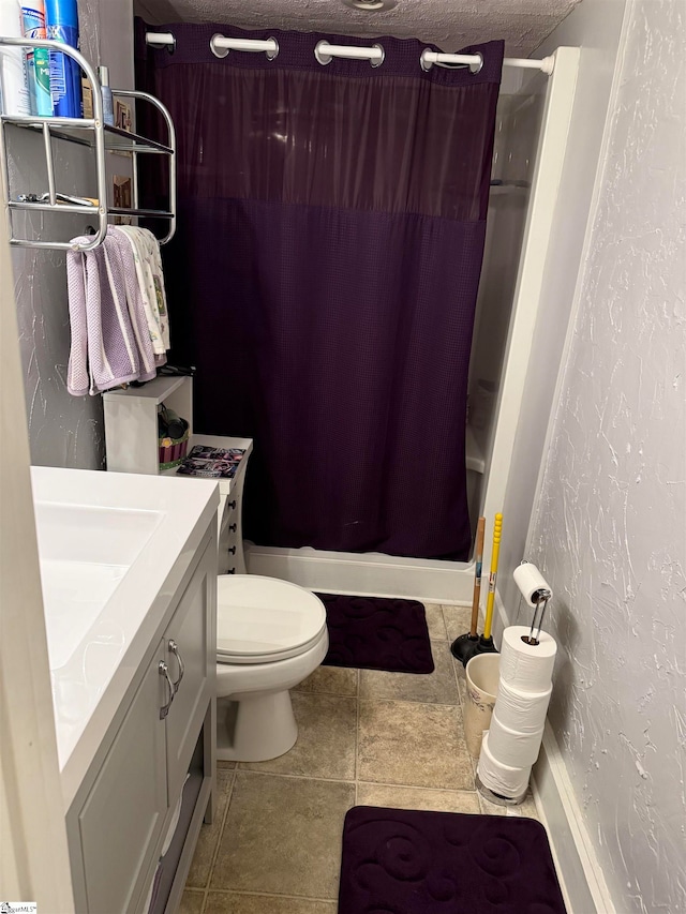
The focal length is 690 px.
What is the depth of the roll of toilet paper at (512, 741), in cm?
179.1
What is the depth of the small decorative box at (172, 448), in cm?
215.2
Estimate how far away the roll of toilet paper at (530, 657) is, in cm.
172.5
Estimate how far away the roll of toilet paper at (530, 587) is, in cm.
181.4
